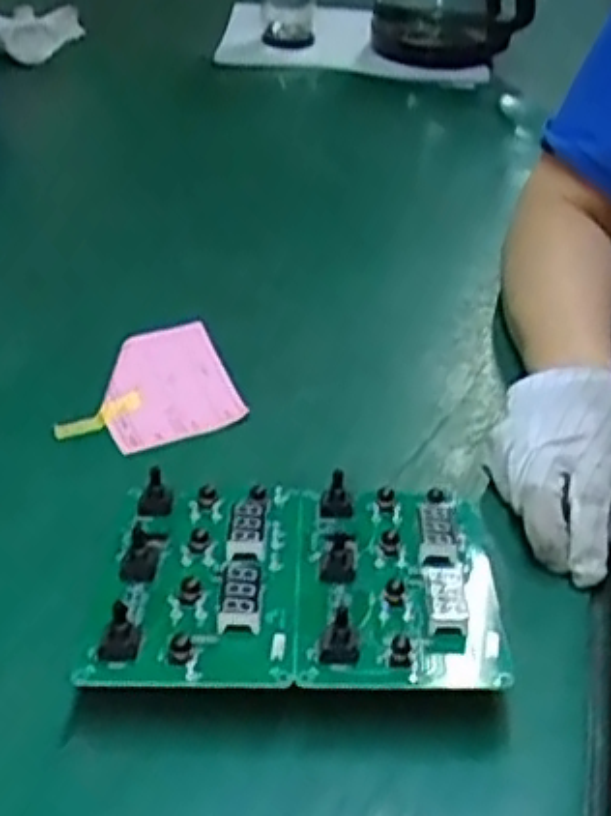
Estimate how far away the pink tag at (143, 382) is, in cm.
69.2
